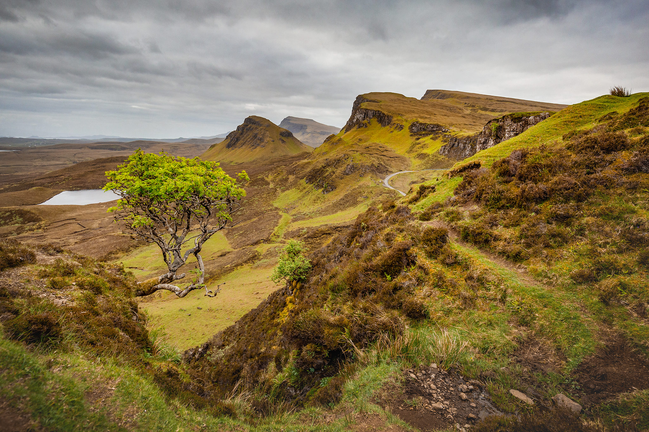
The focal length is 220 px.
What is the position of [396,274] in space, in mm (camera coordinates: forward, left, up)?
(8133, -2671, -2160)

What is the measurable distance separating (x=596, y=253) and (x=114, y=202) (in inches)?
3924

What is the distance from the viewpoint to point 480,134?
26.8m

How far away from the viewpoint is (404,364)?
5137mm

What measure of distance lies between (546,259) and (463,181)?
6323 mm

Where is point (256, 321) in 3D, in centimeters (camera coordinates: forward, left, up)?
(1301, 405, -625)

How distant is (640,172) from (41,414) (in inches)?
560

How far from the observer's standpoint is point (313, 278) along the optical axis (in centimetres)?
1199

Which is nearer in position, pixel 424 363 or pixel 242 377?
pixel 424 363

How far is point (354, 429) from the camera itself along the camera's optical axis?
4.13m

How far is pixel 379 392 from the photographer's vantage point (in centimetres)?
471

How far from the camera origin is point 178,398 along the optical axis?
4480mm

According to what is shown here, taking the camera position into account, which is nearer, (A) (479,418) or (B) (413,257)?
(A) (479,418)

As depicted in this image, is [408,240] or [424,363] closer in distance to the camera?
[424,363]

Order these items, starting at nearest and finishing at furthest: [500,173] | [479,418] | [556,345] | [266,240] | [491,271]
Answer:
1. [479,418]
2. [556,345]
3. [491,271]
4. [500,173]
5. [266,240]

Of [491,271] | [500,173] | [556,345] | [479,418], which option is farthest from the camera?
[500,173]

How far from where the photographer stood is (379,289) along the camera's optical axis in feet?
25.4

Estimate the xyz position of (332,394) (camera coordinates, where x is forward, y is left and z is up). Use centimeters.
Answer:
(530, -20, -433)

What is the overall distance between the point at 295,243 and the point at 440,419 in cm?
1103

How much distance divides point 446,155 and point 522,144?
2066 inches

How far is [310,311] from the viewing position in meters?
8.64

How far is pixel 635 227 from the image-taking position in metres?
5.71

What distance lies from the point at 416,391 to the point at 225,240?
38659 mm
